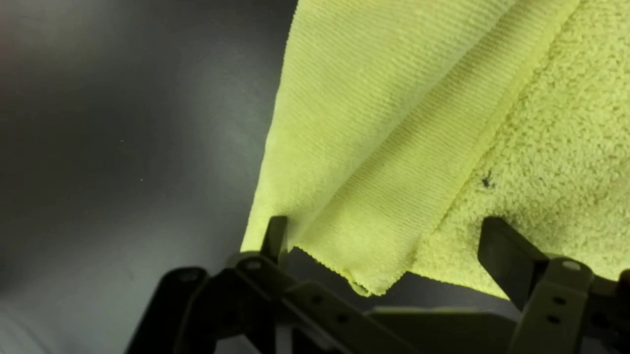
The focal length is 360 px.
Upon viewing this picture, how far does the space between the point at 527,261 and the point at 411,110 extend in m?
0.069

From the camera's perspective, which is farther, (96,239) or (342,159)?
(96,239)

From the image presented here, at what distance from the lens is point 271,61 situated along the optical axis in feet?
0.561

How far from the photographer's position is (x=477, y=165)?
148 millimetres

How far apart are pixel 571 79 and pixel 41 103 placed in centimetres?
31.6

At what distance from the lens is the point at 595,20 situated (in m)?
0.120

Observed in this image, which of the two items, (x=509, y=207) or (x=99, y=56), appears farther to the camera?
(x=99, y=56)

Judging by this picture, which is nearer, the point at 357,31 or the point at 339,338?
the point at 339,338

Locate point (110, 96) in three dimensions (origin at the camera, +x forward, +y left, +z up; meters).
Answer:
(0.227, 0.130, 0.052)

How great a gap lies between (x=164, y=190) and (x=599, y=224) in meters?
0.231

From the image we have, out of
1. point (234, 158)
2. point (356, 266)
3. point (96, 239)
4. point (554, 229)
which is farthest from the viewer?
point (96, 239)

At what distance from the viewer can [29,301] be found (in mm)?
396

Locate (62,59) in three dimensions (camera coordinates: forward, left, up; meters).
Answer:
(0.234, 0.164, 0.077)

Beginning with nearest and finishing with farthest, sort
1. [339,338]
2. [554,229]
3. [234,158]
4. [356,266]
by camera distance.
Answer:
[339,338]
[554,229]
[356,266]
[234,158]

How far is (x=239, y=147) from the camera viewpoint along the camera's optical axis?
0.198 m

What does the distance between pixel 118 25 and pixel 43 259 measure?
0.862 ft

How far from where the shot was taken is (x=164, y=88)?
0.206 meters

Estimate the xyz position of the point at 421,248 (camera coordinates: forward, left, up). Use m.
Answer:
(0.169, -0.049, -0.033)

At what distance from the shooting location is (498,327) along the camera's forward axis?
9.0 centimetres

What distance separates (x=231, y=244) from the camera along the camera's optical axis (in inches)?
8.99

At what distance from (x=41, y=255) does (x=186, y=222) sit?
0.210 metres

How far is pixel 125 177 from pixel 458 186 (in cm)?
21.4

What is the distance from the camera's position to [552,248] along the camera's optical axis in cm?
15.1
